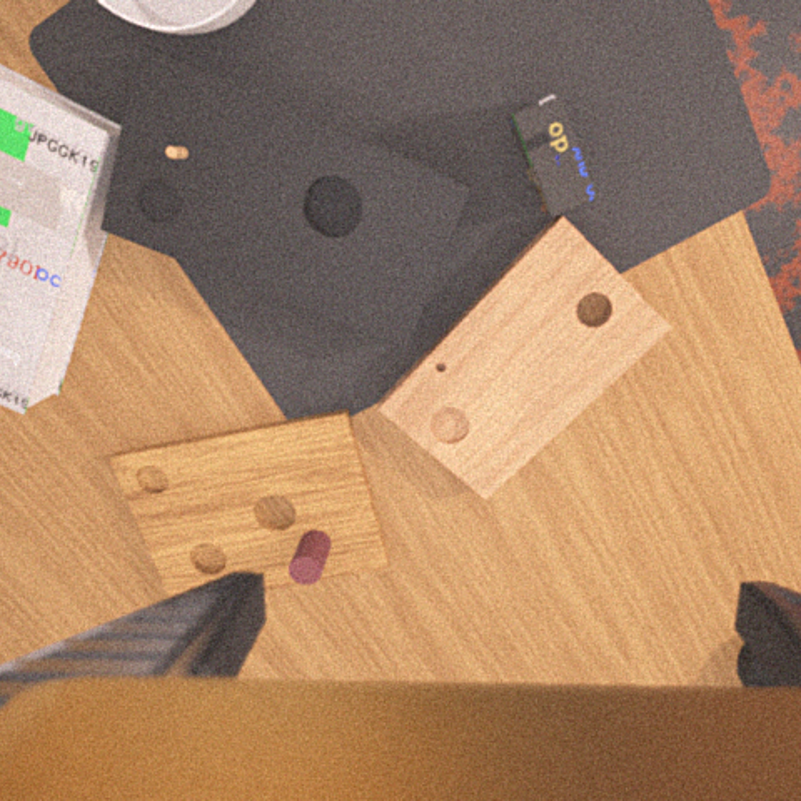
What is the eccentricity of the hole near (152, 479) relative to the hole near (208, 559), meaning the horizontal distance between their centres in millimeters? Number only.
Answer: 70
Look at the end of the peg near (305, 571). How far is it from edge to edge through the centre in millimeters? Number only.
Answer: 22
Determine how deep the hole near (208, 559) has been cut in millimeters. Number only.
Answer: 7
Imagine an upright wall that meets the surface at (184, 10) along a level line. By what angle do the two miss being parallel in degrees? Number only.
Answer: 90
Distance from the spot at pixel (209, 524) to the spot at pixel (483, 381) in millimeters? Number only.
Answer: 220
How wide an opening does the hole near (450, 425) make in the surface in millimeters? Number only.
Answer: 26
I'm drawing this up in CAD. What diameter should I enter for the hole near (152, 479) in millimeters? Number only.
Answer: 22
